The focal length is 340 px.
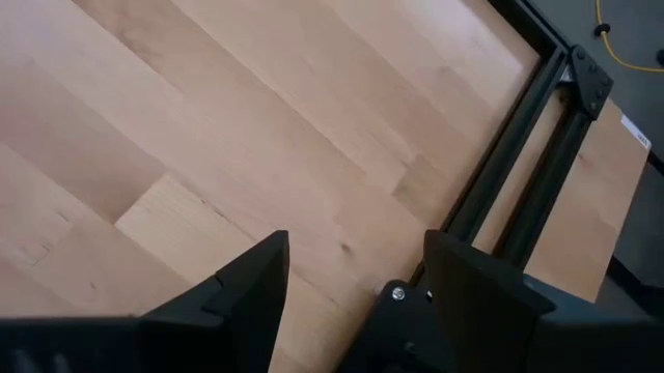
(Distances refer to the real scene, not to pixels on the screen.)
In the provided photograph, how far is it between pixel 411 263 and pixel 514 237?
0.325ft

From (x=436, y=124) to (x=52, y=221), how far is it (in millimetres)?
294

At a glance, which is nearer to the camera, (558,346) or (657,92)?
(558,346)

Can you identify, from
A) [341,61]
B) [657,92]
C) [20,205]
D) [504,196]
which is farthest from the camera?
[657,92]

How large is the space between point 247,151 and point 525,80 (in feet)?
0.992

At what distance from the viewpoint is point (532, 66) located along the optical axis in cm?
36.2

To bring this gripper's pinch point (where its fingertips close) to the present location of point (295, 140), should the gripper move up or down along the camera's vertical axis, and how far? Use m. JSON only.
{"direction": "up", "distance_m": 0.054}

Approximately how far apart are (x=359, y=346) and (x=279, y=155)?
0.145 metres

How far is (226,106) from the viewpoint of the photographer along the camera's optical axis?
24.5cm

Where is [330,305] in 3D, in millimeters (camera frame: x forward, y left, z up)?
(245, 0, -86)

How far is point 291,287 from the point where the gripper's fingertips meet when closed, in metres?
0.144

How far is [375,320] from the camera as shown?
228 millimetres

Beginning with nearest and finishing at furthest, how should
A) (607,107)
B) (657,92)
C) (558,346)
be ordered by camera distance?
(558,346)
(607,107)
(657,92)

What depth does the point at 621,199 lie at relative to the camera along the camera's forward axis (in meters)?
0.372

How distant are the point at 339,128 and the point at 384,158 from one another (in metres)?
0.045

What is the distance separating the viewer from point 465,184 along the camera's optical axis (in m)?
0.303

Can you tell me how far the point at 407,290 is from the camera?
239 millimetres

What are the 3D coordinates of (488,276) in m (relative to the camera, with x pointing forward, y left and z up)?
(0.072, -0.034, -0.019)

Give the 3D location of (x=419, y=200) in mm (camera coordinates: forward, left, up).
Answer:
(285, -76, -11)

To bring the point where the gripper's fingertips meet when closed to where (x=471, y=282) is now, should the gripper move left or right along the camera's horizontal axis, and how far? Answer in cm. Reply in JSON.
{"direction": "right", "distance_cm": 2.3}

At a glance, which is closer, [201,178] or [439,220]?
[201,178]

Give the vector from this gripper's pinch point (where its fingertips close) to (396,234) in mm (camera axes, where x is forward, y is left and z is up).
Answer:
(163, -43, -20)

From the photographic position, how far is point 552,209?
13.09 inches

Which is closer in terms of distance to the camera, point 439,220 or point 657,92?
point 439,220

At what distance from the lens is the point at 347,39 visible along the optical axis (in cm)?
29.0

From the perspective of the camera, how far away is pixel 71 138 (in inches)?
8.24

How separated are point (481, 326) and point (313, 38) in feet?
0.856
